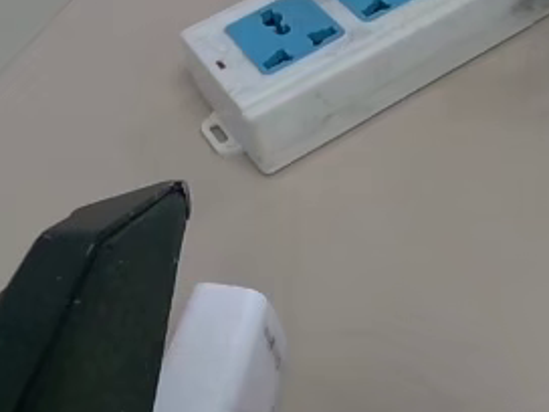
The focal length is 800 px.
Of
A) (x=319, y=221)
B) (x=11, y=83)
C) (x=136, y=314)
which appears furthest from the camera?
(x=11, y=83)

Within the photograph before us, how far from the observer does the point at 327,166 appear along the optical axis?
0.940 ft

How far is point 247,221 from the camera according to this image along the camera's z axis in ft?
0.918

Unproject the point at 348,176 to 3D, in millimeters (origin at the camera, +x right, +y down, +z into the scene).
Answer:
(26, -11, 282)

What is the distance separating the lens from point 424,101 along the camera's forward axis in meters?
0.295

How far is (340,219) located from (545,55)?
0.348 feet

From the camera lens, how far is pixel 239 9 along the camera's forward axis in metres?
0.296

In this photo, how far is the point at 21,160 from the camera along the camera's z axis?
32.1 cm

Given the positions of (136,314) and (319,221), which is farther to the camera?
(319,221)

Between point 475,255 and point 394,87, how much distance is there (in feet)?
0.243

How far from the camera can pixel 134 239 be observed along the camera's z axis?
0.285ft

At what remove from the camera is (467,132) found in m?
0.282

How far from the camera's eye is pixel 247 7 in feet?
0.967

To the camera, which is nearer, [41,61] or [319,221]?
[319,221]

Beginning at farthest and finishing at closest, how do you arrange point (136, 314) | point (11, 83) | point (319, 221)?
point (11, 83)
point (319, 221)
point (136, 314)

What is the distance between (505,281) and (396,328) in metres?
0.037

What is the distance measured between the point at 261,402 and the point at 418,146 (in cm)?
11.1

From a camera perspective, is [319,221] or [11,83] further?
[11,83]

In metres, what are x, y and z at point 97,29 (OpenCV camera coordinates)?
(-0.078, -0.079, 0.360)

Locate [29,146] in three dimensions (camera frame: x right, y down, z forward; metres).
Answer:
(-0.096, -0.024, 0.325)

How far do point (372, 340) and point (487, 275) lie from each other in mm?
41

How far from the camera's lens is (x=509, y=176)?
0.267 meters

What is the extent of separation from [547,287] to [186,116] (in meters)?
0.154
